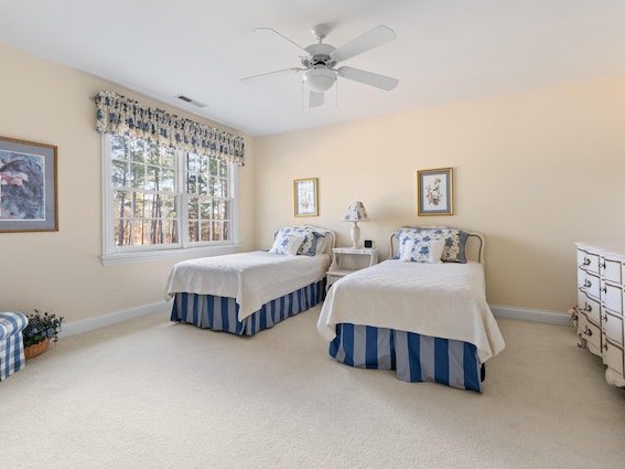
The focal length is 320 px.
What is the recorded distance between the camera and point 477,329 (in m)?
2.09

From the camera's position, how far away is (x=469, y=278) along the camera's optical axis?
2.67 m

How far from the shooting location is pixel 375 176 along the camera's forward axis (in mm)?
4579

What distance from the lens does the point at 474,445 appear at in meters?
1.66

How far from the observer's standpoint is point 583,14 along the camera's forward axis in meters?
2.39

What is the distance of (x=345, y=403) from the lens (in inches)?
79.5

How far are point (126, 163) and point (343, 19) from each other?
2.81 meters

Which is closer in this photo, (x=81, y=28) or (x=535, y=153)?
(x=81, y=28)

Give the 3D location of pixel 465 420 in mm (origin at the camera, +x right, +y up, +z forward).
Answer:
(860, -1051, 1860)

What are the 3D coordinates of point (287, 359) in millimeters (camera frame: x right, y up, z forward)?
(-215, -1036, 2664)

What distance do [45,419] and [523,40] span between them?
14.0 ft

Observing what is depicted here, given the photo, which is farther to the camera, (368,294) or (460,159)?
(460,159)

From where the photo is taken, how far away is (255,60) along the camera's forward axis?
289cm

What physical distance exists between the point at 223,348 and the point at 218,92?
275 centimetres

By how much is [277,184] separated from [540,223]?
11.8ft

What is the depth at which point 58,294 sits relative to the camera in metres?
2.99

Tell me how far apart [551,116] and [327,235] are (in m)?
2.97

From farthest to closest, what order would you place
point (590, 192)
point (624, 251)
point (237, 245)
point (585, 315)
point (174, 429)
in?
point (237, 245), point (590, 192), point (585, 315), point (624, 251), point (174, 429)

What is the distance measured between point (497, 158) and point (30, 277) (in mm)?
5033

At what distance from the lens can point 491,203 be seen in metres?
3.96

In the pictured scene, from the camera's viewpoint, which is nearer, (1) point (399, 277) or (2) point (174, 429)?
(2) point (174, 429)

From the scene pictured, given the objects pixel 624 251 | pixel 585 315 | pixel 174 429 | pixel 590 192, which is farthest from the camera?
pixel 590 192

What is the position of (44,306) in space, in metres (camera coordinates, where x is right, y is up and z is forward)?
(-2.51, -0.67, 2.88)
